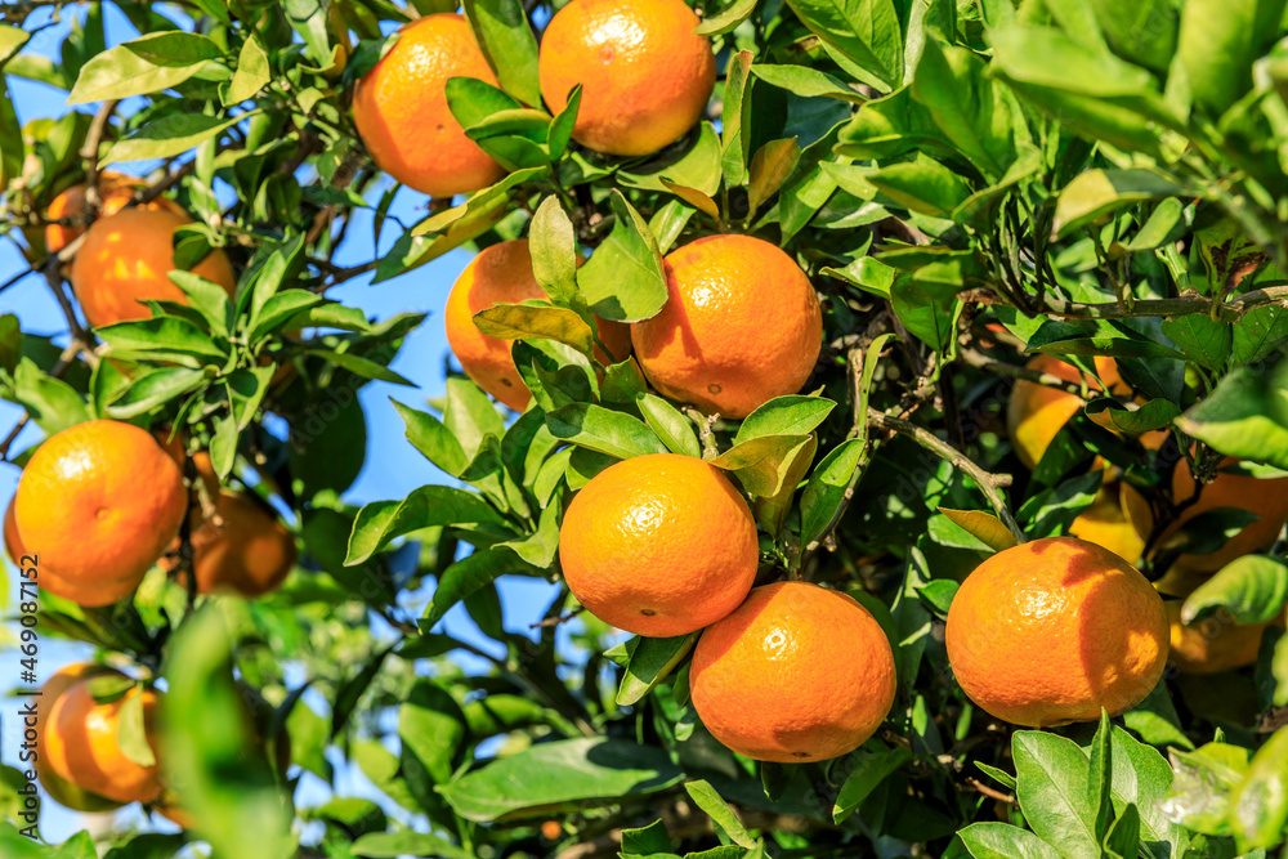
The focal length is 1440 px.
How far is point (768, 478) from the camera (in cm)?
44.6
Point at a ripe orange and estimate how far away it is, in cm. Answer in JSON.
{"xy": [1058, 632], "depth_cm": 42.1}
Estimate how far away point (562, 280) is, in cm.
45.9
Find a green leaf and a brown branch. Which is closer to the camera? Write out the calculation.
Green leaf: pixel (560, 779), depth ≈ 58.3 cm
Brown branch: pixel (957, 462), depth ≈ 45.6 cm
Compare the depths: 45.6 < 58.3
Answer: brown branch
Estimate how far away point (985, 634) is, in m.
0.432
